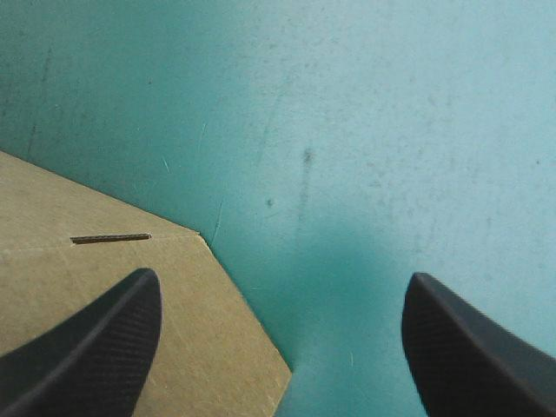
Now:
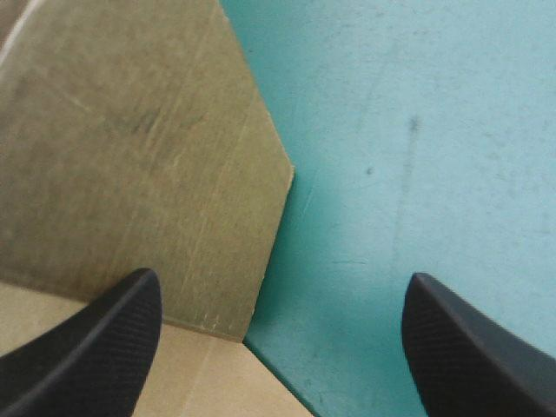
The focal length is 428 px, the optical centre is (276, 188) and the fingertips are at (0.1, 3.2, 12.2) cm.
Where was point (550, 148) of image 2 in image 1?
[423, 175]
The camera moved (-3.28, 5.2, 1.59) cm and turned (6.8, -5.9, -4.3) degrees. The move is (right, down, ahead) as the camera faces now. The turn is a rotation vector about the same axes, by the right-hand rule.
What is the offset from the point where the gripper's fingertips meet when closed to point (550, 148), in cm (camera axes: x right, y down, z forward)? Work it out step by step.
Match in image 1: (423, 175)
Lens distortion: small
Without the rotation = (423, 175) rotated by (-6.8, 5.9, 4.3) degrees = (474, 240)
Parallax in y = 240 − 148 = 92 px
Pixels from centre = 240 − 188 = 52 px
Depth = (focal length × move down − pixels from centre × move ahead) ÷ parallax = (428 × 5.2 − 52 × 1.59) ÷ 92 = (2225.6 − 82.68) ÷ 92 = 2142.92 ÷ 92 = 23.3 cm
Right of the camera ≈ 14.7 cm
Down from the camera ≈ -2.1 cm
From the fingertips = (right, down, depth) − fingertips = (14.7, -2.1, 23.3) − (0.1, 3.2, 12.2) = (14.6, -5.3, 11.1) cm
Would the fingertips close on that exact spot? no
